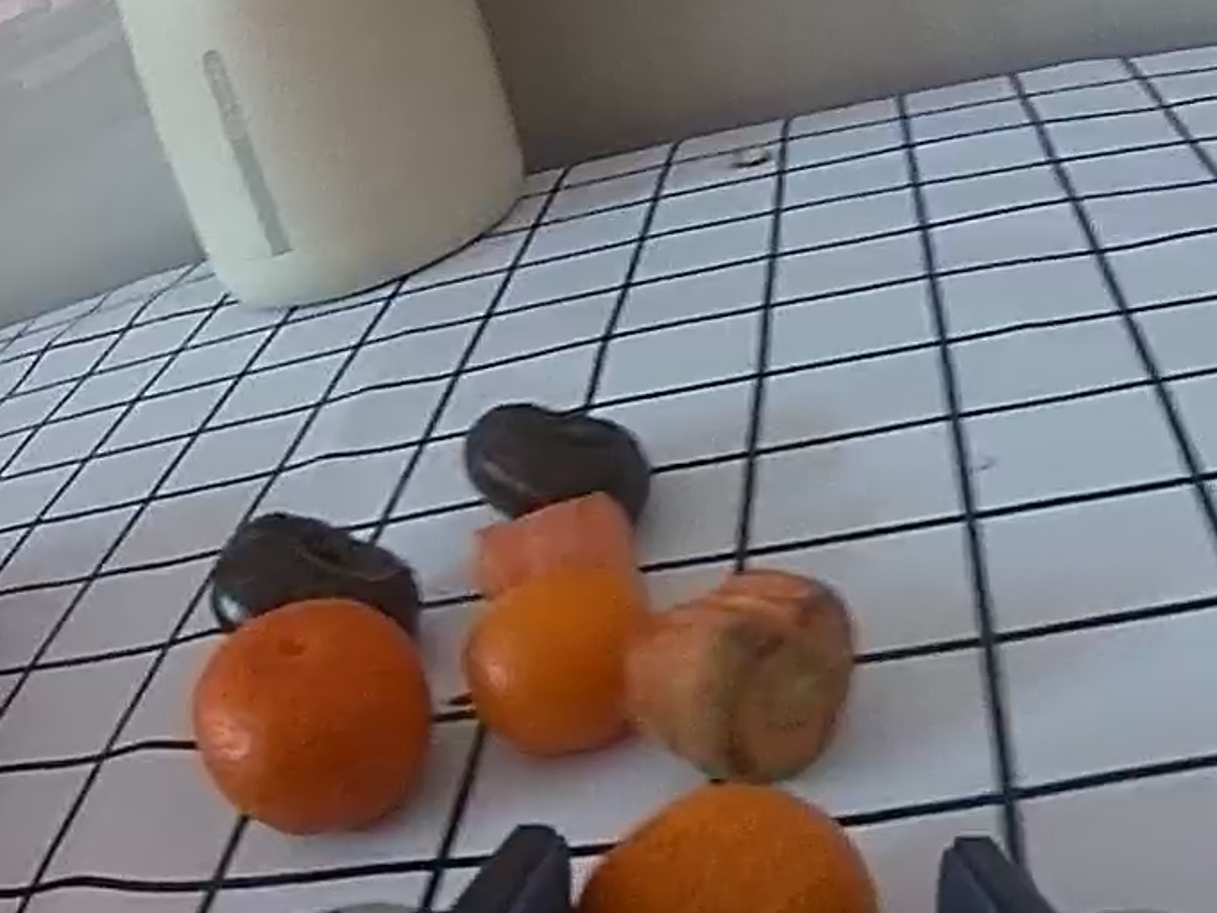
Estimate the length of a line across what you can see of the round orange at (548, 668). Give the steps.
Physical size ≈ 3.2 cm
Edges: (534, 755), (566, 569)
Size in the image = √((566 − 534)² + (755 − 569)²) = 189 px
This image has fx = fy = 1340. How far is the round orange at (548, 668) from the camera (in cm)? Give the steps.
Distance = focal length × physical size ÷ size in the image = 1340 × 3.2 ÷ 189 = 22.7 cm
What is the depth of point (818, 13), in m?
0.521
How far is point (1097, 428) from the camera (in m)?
0.283
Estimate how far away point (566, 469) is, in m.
0.274
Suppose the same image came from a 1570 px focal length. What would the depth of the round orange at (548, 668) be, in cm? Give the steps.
Distance = focal length × physical size ÷ size in the image = 1570 × 3.2 ÷ 189 = 26.6 cm
